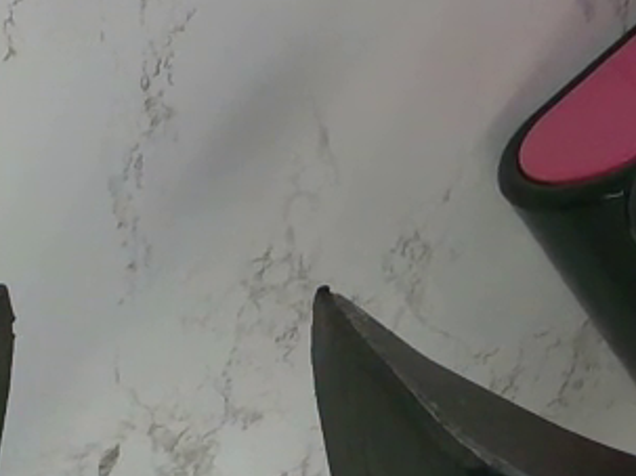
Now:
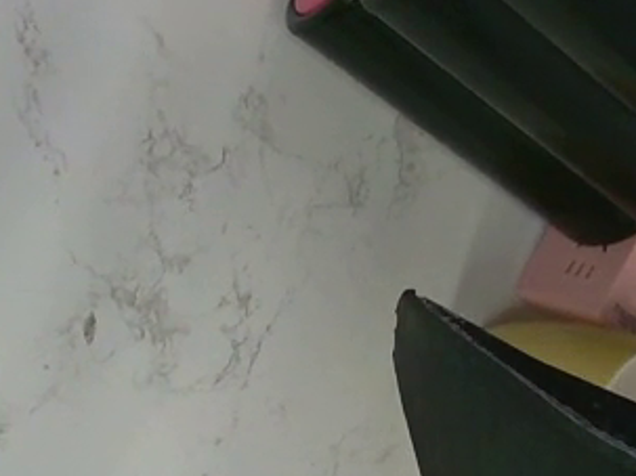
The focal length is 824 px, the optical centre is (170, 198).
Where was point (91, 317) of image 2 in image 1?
[114, 450]
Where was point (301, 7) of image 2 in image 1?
[529, 166]
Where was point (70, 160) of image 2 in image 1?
[155, 255]
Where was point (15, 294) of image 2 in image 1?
[31, 397]
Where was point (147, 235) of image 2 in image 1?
[219, 374]
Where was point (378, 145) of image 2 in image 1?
[550, 348]
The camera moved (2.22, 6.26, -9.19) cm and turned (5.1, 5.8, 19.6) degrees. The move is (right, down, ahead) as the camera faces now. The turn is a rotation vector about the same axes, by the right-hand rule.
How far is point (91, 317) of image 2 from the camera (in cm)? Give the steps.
Same point in image 1: (114, 450)
Lens distortion: small
Without the rotation = (114, 450) rotated by (-5.1, -5.8, -19.6) degrees = (132, 552)
Parallax in y = 552 − 317 = 235 px
Pixels from centre = 552 − 198 = 354 px
Depth = (focal length × move down − pixels from centre × move ahead) / parallax = (824 × 6.26 − 354 × (-9.19)) / 235 = (5158.24 − (-3253.26)) / 235 = 8411.5 / 235 = 35.8 cm
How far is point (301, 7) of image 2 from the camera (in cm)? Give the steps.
Same point in image 1: (529, 166)
Lens distortion: small
Without the rotation = (529, 166) rotated by (-5.1, -5.8, -19.6) degrees = (416, 138)
Parallax in y = 138 − 7 = 131 px
Pixels from centre = 138 − 198 = -60 px
Depth = (focal length × move down − pixels from centre × move ahead) / parallax = (824 × 6.26 − (-60) × (-9.19)) / 131 = (5158.24 − 551.4) / 131 = 4606.84 / 131 = 35.2 cm
